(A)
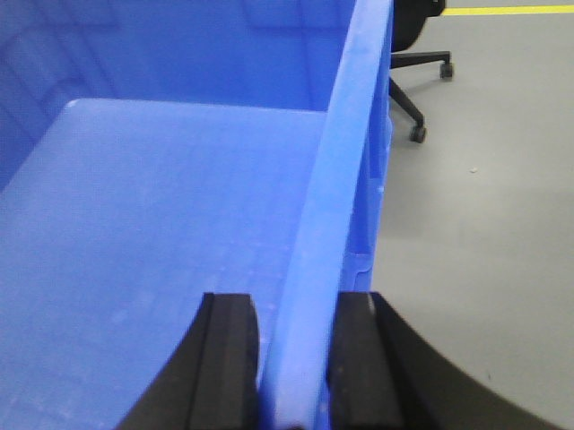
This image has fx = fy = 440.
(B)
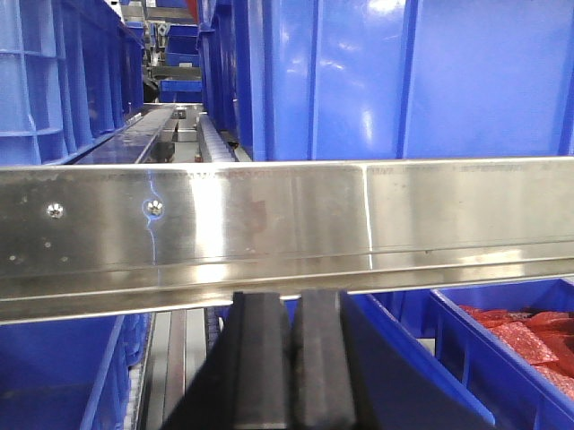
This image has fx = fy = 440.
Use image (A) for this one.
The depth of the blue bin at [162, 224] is 0.336 meters.
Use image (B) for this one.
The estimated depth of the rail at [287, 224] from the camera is 0.290 meters.
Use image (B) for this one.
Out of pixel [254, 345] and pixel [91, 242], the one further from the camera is pixel [91, 242].
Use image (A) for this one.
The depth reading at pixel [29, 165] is 0.388 meters.
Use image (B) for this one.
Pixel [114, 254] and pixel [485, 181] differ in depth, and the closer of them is pixel [114, 254].
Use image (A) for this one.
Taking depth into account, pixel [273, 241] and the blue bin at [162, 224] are 0.089 meters apart.
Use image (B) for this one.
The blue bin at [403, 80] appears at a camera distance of 0.311 meters.
